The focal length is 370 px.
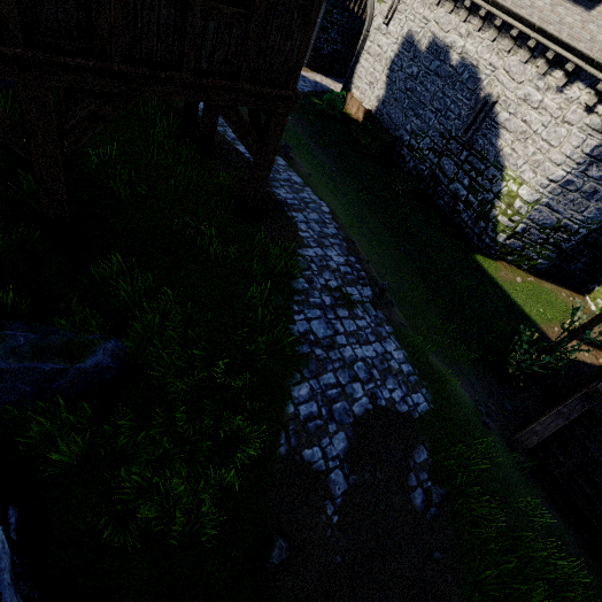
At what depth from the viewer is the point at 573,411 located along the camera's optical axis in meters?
9.51

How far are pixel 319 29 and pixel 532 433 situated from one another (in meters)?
27.8

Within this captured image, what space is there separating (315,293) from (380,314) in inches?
76.3

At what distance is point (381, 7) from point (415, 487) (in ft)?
80.7

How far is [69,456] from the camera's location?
4932 mm

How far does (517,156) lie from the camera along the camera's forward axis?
1608cm

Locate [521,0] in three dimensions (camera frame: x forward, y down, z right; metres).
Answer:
(14.28, -12.38, 9.11)

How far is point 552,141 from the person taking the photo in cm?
1485

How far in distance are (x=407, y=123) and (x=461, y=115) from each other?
3.45 meters

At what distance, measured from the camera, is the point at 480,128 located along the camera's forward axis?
1718 cm

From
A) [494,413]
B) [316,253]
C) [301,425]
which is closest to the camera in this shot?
[301,425]

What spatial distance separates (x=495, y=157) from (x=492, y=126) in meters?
1.45

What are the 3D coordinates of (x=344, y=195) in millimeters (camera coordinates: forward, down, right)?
(15955, -4640, 1955)

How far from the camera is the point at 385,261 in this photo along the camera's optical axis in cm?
1346

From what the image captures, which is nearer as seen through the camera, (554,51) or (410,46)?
(554,51)

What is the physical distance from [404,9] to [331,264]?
18.8 meters

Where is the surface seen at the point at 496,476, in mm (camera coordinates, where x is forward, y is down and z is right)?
(7563, 3630, 4093)

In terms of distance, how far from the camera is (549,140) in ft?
48.9

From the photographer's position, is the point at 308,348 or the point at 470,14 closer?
the point at 308,348

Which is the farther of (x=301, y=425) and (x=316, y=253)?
(x=316, y=253)

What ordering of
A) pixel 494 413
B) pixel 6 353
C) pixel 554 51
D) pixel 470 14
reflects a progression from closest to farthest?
pixel 6 353 < pixel 494 413 < pixel 554 51 < pixel 470 14

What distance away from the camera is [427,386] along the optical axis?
26.4 feet

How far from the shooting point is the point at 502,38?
1558cm
